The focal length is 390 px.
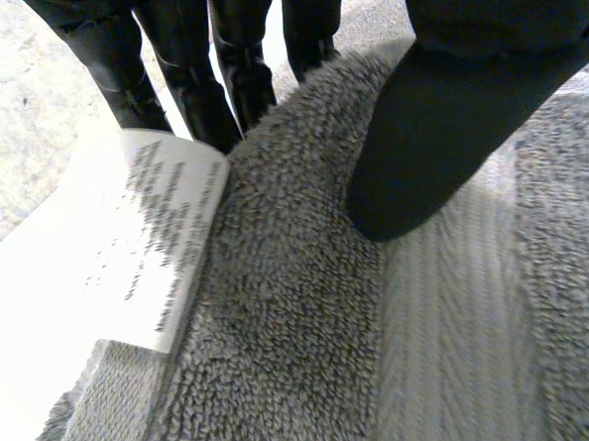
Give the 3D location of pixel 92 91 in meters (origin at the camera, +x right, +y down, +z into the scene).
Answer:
(-0.273, -0.174, 0.525)

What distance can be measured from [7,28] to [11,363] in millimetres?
386

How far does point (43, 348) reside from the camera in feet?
0.999

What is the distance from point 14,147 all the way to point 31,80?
8.6 centimetres

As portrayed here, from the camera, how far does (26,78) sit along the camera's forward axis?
1.573 feet

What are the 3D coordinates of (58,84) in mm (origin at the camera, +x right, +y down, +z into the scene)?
(-305, -175, 500)

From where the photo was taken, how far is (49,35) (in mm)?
480

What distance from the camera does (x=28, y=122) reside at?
0.493 meters

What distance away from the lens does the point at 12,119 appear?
1.584ft

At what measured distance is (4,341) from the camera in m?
0.339

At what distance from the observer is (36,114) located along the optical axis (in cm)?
49.5

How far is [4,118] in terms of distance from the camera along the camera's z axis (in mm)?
478

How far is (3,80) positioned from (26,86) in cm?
2.2
